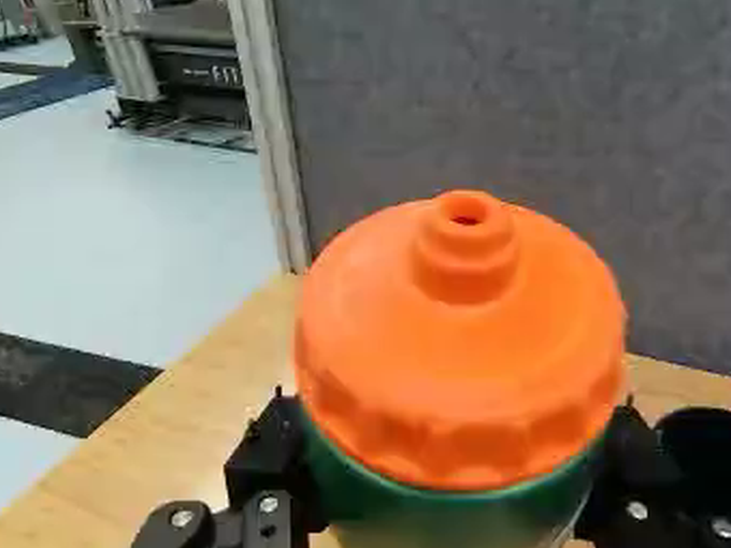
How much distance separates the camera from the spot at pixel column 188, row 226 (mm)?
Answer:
About 2417mm.
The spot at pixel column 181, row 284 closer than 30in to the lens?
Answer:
No.
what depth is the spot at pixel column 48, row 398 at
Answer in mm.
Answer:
Somewhere near 1618mm.
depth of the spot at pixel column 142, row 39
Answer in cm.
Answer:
296.9cm or so.
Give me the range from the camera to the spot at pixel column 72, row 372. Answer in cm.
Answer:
It's roughly 170.0cm from the lens.
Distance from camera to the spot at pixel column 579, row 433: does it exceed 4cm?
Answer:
Yes.
